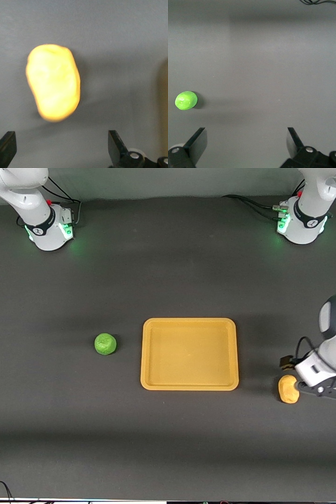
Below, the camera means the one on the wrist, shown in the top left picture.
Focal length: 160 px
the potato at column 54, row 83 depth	7.2in
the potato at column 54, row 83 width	2.4in
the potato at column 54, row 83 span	3.6in
